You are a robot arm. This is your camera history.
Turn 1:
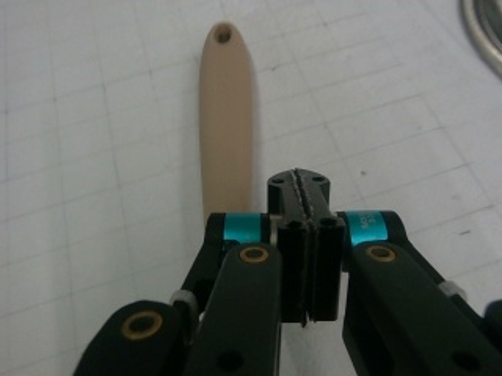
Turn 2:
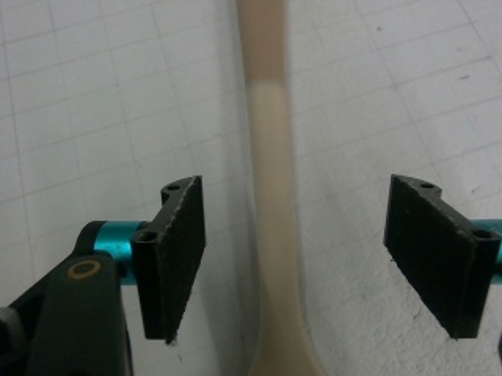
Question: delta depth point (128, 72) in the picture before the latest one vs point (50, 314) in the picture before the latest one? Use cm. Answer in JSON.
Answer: {"value_cm": 4.6}

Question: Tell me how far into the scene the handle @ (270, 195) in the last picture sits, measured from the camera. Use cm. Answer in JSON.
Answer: {"value_cm": 13.7}

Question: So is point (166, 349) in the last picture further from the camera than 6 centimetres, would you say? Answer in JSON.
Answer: {"value": true}

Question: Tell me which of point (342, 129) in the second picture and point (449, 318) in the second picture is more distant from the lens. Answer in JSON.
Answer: {"value": "point (342, 129) in the second picture"}

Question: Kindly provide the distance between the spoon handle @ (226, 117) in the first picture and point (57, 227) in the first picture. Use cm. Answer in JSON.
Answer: {"value_cm": 8.3}

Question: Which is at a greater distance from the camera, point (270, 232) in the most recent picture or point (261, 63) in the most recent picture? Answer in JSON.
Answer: {"value": "point (261, 63) in the most recent picture"}

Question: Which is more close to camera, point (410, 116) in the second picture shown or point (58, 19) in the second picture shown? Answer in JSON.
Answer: {"value": "point (410, 116) in the second picture shown"}

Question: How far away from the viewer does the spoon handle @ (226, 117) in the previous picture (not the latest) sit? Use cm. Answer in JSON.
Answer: {"value_cm": 14.6}

